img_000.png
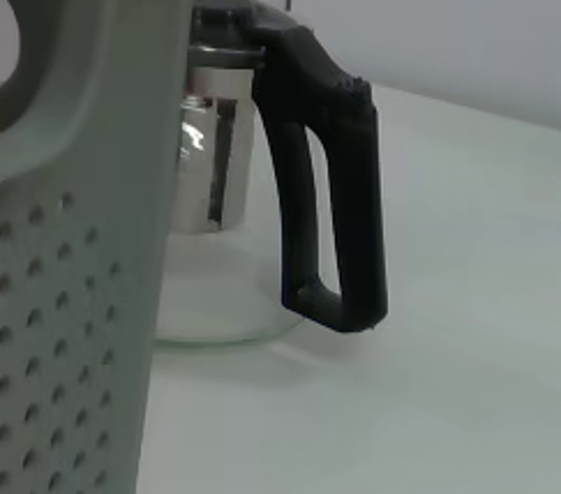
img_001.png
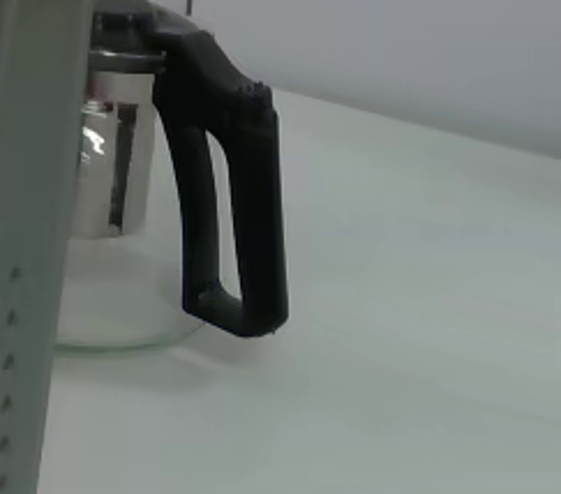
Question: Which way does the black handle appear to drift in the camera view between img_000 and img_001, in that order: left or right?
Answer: Left

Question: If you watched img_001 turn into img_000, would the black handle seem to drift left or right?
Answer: Right

